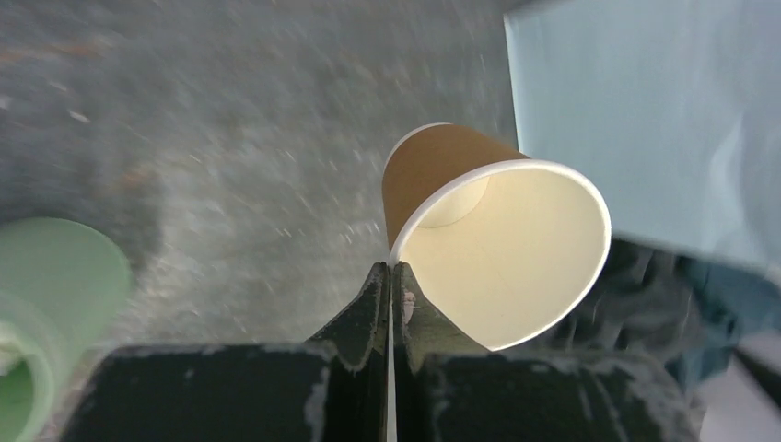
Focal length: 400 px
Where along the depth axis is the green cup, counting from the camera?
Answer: 25.3 cm
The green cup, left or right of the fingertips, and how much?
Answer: Left by 20.9 cm
